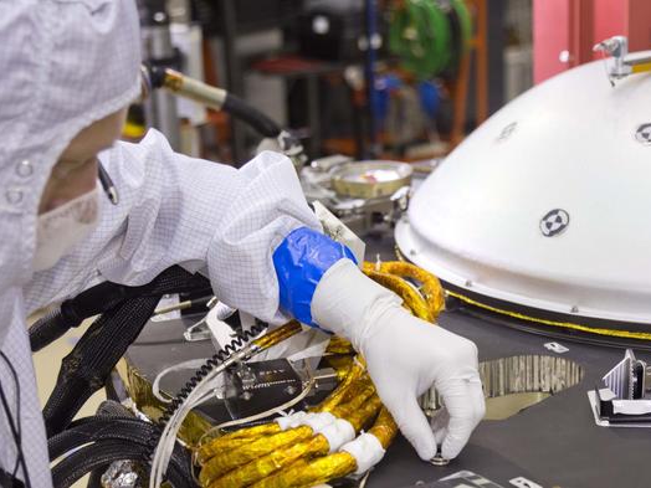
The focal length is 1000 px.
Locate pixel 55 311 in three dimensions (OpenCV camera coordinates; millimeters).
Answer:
(-383, 95, 1425)

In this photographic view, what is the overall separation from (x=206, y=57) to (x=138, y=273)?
12.7 ft

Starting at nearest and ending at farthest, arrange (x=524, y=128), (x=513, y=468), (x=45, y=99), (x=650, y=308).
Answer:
(x=45, y=99)
(x=513, y=468)
(x=650, y=308)
(x=524, y=128)

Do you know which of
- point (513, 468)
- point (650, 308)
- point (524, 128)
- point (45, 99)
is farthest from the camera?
point (524, 128)

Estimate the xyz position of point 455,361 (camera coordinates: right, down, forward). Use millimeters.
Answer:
(144, 131, 1107)

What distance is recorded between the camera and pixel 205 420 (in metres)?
1.25

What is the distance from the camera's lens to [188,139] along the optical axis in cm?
338

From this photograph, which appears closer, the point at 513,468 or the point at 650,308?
the point at 513,468

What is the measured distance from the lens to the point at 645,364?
121 cm

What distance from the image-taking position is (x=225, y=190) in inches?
50.9

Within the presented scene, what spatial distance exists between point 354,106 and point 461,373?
407 centimetres

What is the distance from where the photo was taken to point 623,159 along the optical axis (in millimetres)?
1405

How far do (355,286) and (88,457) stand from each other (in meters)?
0.38

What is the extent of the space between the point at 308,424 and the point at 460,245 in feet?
1.63

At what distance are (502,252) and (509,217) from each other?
55 millimetres

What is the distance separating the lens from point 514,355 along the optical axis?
135cm

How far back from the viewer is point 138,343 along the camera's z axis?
1506mm

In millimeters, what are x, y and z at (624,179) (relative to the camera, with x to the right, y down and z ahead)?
(415, -90, 1386)

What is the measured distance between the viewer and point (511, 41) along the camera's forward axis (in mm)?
6085

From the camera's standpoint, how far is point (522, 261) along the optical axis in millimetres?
1428

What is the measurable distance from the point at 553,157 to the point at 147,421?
0.70 m

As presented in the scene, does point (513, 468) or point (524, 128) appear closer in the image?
point (513, 468)

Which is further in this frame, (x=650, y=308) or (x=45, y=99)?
(x=650, y=308)
